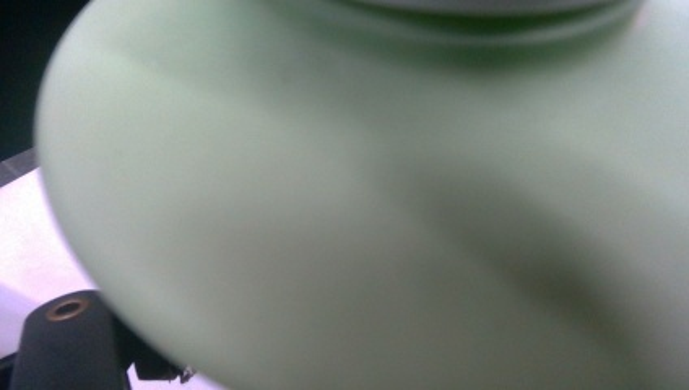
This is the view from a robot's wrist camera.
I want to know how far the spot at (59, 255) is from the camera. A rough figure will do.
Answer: 0.31 m
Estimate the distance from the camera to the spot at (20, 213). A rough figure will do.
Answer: 0.34 m
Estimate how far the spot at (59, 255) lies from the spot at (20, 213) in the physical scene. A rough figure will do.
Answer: 0.07 m
